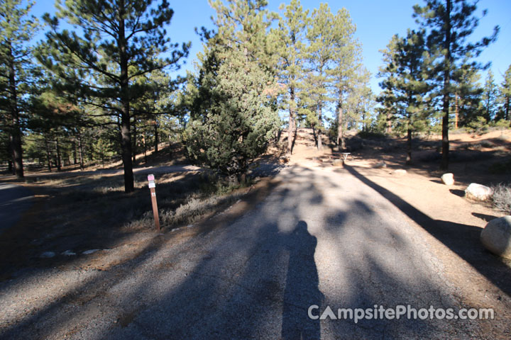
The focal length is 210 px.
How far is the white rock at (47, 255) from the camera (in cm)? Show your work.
Opposite edges: (40, 254), (55, 254)
Physical size ≈ 30.0 cm
Size in pixels = 55 - 40 = 15 px
Depth = focal length · physical size / size in pixels = 210 · 30.0 / 15 = 420.0 cm
